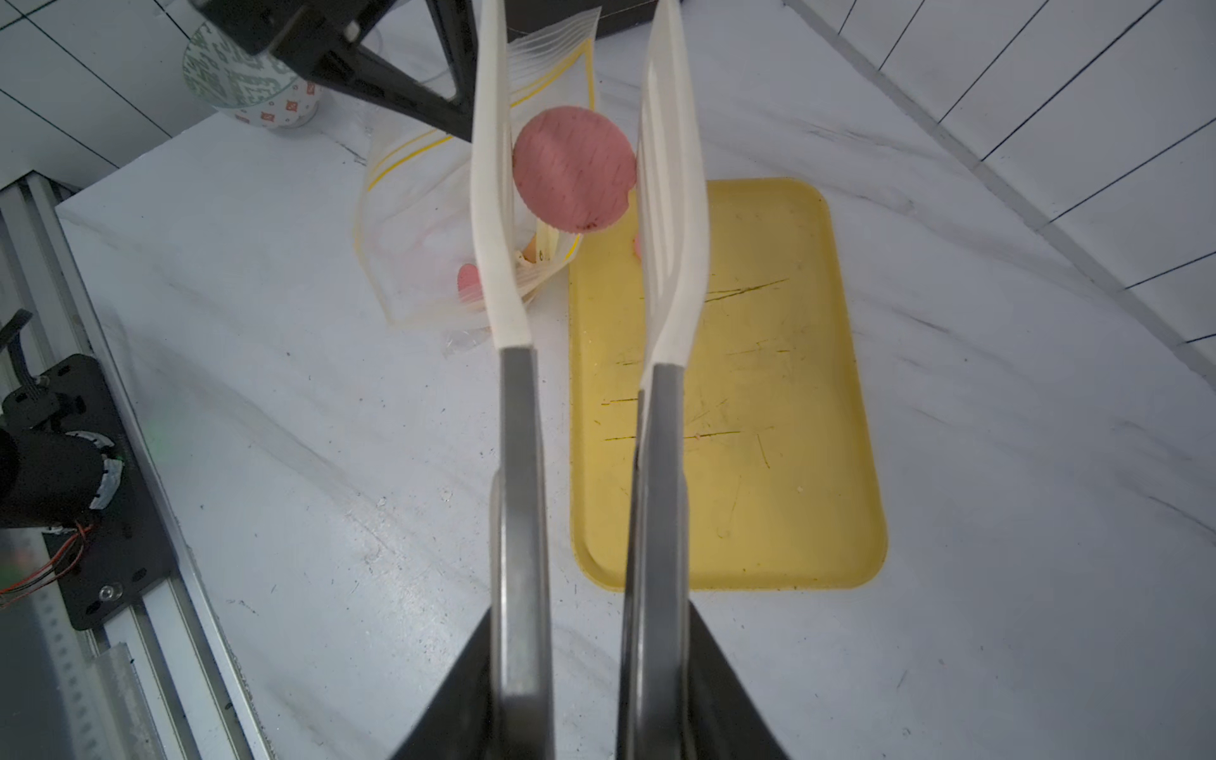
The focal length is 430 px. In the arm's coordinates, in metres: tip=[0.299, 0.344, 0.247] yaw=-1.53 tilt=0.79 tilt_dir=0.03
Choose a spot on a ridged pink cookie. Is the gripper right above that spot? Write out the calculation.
Ridged pink cookie: pixel (572, 171)
Spot straight below the gripper: (588, 562)
Gap right in the picture ≈ -0.007 m
Gap up in the picture ≈ 0.116 m
Picture right, in the arm's axes = (cos(yaw), sin(yaw)) = (cos(-1.53), sin(-1.53)) = (0.041, -0.999)
Picture up, in the arm's axes = (-sin(yaw), cos(yaw)) = (0.999, 0.041)
Move = gap right * picture right + gap up * picture up = -0.007 * (0.041, -0.999) + 0.116 * (0.999, 0.041) = (0.116, 0.012) m
Target = tip + move = (0.299, 0.344) + (0.116, 0.012) = (0.415, 0.356) m
Length of the move = sqrt(0.116^2 + 0.012^2) = 0.117 m
Lined up (within 0.02 m)? 0.117 >= 0.02, so no
